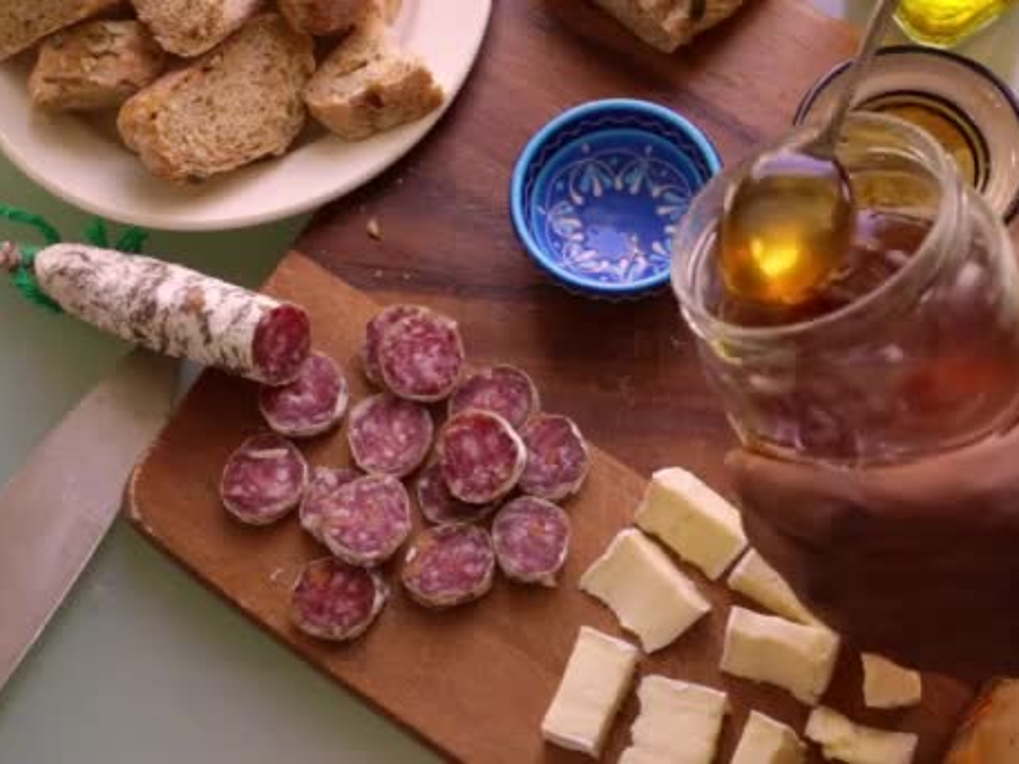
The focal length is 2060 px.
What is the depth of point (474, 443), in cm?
71.0
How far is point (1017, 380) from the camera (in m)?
0.545
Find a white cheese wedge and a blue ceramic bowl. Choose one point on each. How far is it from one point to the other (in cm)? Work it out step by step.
White cheese wedge: at (644, 590), depth ≈ 70.1 cm
Blue ceramic bowl: at (608, 195), depth ≈ 75.2 cm
Gap in the image plane ≈ 13.9 cm
Depth gap = 75.2 - 70.1 = 5.1 cm
Distance = sqrt(gap in the image plane^2 + depth gap^2) = sqrt(13.9^2 + 5.1^2) = 14.8 cm
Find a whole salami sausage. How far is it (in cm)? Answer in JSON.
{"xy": [175, 309], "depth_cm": 71.3}
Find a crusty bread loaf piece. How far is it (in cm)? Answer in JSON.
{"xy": [224, 106], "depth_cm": 73.7}
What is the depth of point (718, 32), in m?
0.756
